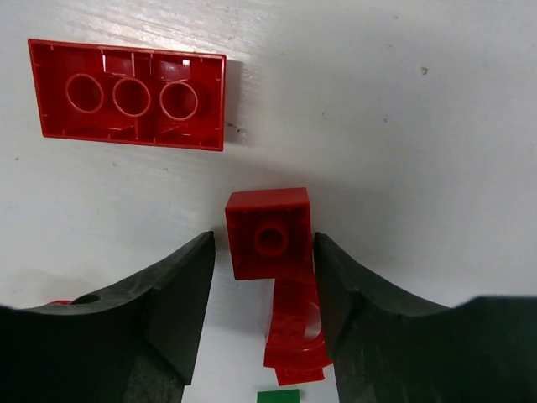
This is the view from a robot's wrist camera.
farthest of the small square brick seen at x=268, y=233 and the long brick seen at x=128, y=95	the small square brick
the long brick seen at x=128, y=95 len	0.06 metres
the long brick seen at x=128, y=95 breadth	0.03 metres
